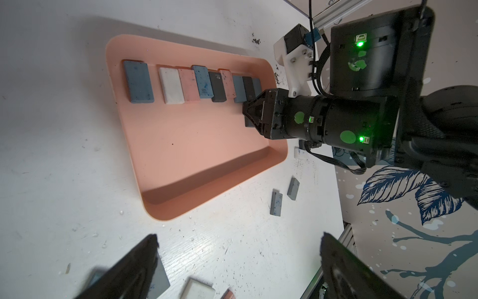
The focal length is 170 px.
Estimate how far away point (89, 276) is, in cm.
16.5
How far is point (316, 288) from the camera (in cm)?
43.4
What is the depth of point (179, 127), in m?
0.236
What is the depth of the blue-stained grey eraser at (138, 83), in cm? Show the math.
Actual size ≈ 4.7 cm
Edges: (134, 61), (142, 102)
Apparent size = sqrt((142 - 134)^2 + (102 - 61)^2) = 42 px
Distance from the camera = focal length * actual size / apparent size = 170 * 4.7 / 42 = 19.0 cm
